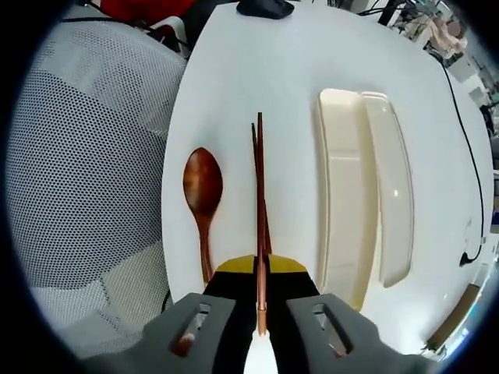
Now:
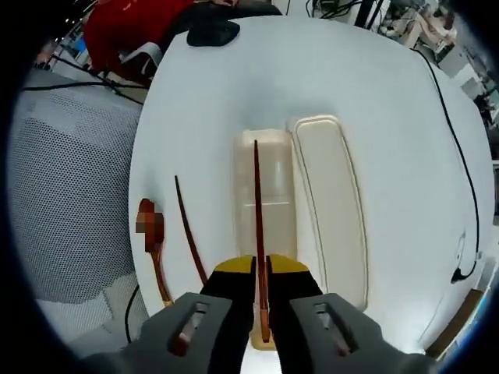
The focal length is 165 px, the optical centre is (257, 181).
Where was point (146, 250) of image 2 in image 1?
[193, 213]
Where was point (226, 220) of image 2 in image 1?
[301, 172]
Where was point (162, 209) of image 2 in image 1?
[220, 162]
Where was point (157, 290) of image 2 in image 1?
[195, 266]
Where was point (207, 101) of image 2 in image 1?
[273, 61]
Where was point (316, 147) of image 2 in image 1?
[373, 116]
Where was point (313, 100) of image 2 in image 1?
[366, 80]
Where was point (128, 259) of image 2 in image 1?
[152, 232]
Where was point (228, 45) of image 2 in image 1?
[282, 20]
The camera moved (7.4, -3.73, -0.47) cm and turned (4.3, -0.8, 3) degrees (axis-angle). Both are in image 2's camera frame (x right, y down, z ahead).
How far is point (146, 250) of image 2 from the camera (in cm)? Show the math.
Same point in image 1: (193, 213)
Lens distortion: too large to triangulate
Depth ≈ 15.0 cm
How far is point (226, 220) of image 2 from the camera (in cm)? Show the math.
Same point in image 1: (301, 172)
Lens distortion: small
Without the rotation = (301, 172) rotated by (-4.3, 0.8, -3) degrees = (303, 182)
Shift in x = 303 − 226 = 77 px
Pixels from centre = 303 − 257 = 46 px
Depth = (focal length × move right − pixels from centre × move ahead) ÷ shift = (165 × 7.4 − 46 × (-0.47)) ÷ 77 = (1221 − (-21.62)) ÷ 77 = 1242.62 ÷ 77 = 16.1 cm
